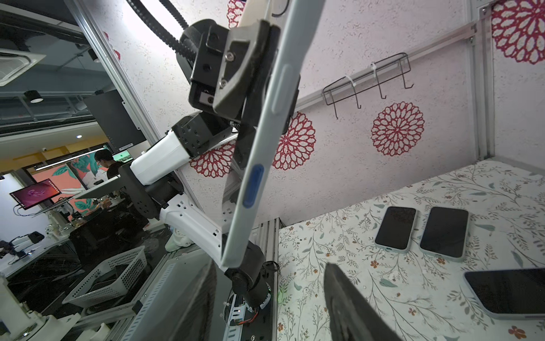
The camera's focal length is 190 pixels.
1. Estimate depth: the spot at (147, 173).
14.6in.
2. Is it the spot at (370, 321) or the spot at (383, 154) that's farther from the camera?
The spot at (383, 154).
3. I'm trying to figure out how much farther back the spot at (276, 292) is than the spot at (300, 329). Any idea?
3.7in.
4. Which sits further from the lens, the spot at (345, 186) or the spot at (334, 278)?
The spot at (345, 186).
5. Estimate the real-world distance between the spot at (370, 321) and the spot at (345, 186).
27.8in.
